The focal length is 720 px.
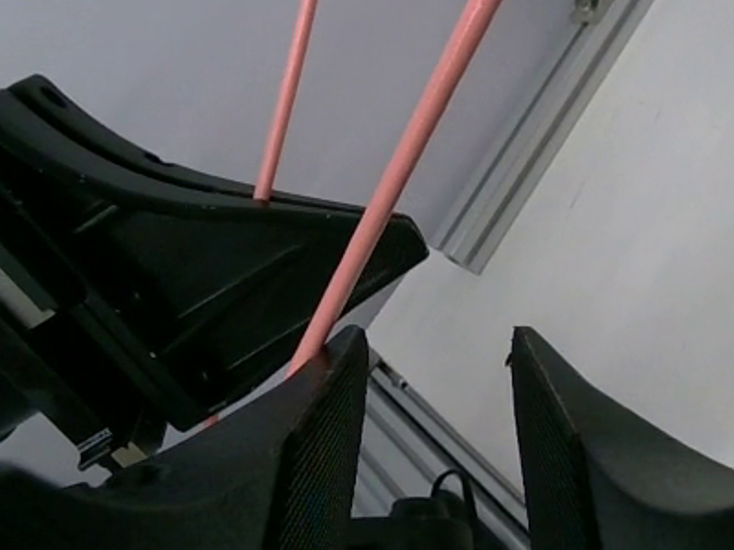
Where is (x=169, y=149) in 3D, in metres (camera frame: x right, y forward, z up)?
(-0.146, 0.553, 0.094)

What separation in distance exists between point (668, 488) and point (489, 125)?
25.55 inches

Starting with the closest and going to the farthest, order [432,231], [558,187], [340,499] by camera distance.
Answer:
[340,499]
[558,187]
[432,231]

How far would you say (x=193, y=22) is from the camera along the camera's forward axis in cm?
52.6

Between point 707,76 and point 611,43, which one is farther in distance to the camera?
point 611,43

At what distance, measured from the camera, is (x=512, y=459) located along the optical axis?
0.53 m

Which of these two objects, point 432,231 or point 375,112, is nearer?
point 375,112

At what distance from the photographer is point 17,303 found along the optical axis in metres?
0.18

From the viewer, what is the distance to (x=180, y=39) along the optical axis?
526 millimetres

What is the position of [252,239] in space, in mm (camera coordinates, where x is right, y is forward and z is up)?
(-31, 200, 10)

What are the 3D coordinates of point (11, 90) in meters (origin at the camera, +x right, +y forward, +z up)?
(-0.089, 0.190, 0.047)

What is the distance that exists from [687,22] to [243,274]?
1.784 feet

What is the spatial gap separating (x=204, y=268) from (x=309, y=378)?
9.5 cm

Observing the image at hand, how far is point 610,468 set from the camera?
0.08m

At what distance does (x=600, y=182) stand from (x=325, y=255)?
434 mm

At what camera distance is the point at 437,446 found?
0.58 m

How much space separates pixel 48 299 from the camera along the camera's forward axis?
177mm

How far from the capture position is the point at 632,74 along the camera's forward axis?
61.0cm

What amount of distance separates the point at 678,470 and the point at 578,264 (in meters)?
0.50

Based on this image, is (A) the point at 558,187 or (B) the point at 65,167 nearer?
(B) the point at 65,167

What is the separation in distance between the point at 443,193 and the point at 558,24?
0.20 m

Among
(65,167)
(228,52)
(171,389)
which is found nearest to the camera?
(65,167)

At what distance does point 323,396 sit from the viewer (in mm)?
106
